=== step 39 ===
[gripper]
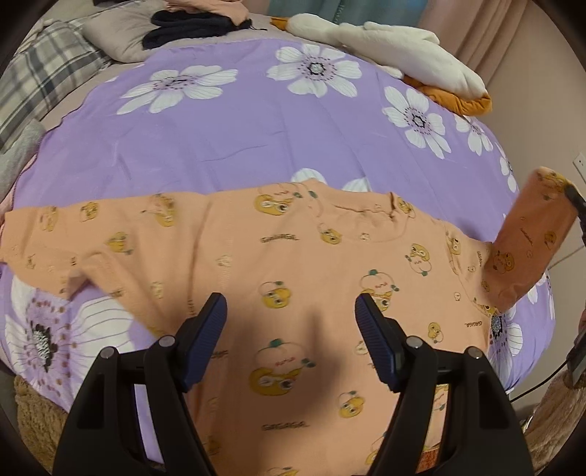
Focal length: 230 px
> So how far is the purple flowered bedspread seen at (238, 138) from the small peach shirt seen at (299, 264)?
19.2 cm
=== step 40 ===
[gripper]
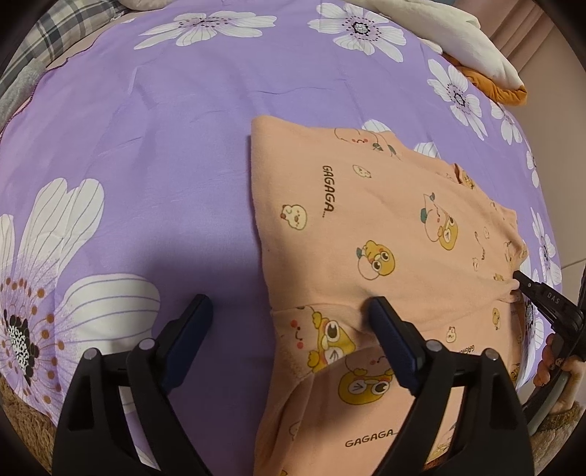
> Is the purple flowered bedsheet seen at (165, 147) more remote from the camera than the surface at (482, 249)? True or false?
false
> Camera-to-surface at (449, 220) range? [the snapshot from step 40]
15.2 cm
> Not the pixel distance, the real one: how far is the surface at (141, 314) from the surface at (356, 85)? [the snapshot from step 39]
59.2 cm
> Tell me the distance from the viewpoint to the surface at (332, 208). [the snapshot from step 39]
23.7 cm
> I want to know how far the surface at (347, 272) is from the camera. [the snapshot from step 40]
10.9 cm
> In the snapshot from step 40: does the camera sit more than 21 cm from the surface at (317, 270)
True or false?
false
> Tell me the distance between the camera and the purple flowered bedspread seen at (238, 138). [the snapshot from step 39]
27.2 cm
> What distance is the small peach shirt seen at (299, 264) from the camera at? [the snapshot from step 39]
19.5 cm
